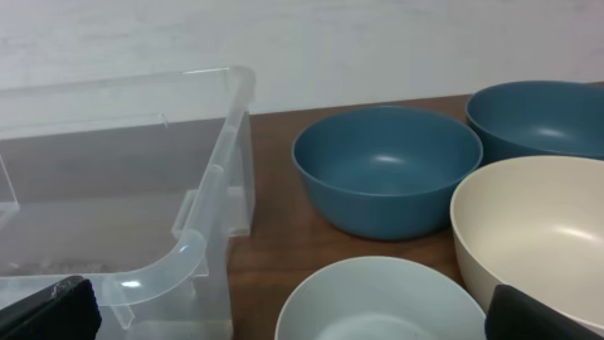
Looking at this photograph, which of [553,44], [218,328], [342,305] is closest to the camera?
[218,328]

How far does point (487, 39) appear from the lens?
56.8 centimetres

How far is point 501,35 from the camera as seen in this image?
56.6 centimetres

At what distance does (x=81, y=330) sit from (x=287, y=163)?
1.296 feet

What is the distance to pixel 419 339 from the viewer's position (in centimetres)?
27.1

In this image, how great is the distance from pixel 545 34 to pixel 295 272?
0.494 meters

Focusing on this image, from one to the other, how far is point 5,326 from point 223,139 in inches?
8.10

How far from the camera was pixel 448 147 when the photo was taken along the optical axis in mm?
405

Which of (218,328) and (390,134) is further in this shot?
(390,134)

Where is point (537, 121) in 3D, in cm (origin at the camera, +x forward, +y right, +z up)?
(46.9, 26.7, 5.5)

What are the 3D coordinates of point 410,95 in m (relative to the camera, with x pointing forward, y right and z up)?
(0.606, 0.160, 0.110)

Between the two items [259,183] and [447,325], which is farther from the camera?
[259,183]

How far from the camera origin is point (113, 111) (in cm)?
39.7

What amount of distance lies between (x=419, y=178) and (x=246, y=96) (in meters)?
0.204

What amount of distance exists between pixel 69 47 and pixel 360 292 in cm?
52.0

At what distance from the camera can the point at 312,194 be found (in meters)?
0.356

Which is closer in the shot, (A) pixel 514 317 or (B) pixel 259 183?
(A) pixel 514 317

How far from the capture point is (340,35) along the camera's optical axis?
0.555 m

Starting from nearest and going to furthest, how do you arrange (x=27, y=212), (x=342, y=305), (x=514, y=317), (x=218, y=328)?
(x=514, y=317), (x=218, y=328), (x=342, y=305), (x=27, y=212)

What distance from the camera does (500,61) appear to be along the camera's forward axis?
1.917 feet

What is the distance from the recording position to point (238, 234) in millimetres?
377

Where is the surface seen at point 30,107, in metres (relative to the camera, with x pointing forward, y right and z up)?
(0.399, -0.275, 0.063)

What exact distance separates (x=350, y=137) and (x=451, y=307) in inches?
9.10
